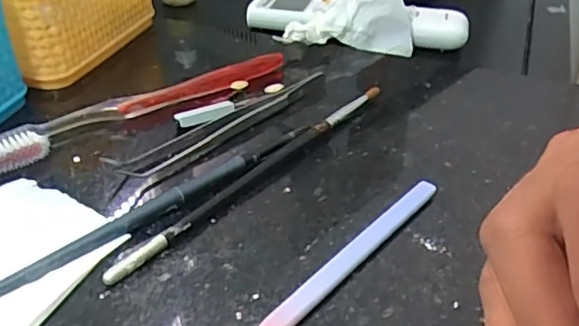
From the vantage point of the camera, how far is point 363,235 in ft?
0.77

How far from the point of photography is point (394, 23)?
1.350ft

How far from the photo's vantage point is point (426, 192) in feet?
0.85

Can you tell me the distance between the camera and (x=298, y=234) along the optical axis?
24.1 centimetres

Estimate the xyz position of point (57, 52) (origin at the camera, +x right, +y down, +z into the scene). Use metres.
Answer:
(-0.136, -0.065, 0.331)

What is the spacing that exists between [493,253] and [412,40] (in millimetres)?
305

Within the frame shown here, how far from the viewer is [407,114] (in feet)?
1.06

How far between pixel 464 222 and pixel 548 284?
107 millimetres

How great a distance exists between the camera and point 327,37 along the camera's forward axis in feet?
1.25

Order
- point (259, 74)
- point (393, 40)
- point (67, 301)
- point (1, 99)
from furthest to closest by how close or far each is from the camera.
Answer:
point (393, 40)
point (259, 74)
point (1, 99)
point (67, 301)

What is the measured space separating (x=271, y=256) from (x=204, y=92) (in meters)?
0.14

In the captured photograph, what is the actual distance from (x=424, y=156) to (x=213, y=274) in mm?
128

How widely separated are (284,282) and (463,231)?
0.08 metres

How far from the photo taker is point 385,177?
0.27 metres

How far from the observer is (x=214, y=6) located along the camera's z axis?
639 mm

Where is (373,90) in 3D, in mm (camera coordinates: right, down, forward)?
(49, -43, 329)

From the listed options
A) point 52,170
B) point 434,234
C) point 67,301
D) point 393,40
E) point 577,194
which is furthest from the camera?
point 393,40

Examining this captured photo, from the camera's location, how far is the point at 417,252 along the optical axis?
0.23 meters

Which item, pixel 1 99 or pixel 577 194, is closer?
pixel 577 194

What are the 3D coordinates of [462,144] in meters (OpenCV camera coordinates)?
(0.091, -0.010, 0.296)

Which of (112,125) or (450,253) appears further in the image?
(112,125)

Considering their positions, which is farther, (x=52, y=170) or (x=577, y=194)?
(x=52, y=170)

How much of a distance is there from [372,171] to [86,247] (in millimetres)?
134
